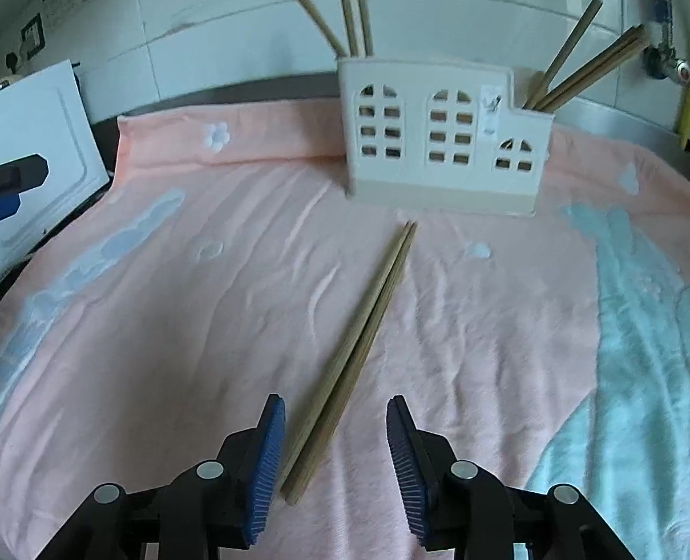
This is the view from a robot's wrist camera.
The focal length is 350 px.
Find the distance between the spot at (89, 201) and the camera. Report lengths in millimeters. 449
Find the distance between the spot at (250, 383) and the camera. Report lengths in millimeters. 188
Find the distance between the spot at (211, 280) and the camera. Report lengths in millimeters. 261
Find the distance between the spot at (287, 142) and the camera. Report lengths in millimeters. 421
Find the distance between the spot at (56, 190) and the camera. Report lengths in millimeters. 380
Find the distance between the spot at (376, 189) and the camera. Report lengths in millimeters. 329
